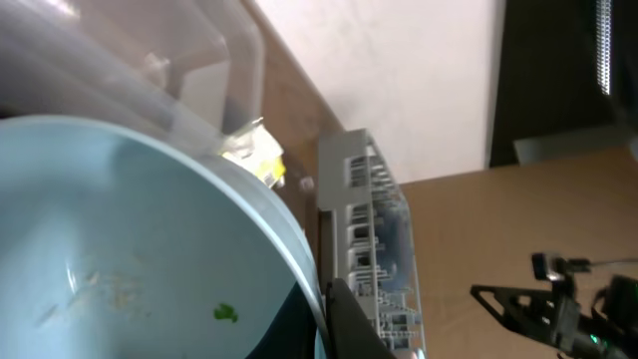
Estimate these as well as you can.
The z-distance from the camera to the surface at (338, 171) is 621 mm.
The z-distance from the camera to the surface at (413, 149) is 987 mm.
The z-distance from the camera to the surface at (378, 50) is 611 mm.
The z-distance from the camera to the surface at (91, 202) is 119 mm.
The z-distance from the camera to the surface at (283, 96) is 553 mm.
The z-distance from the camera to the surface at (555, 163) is 1050 mm.
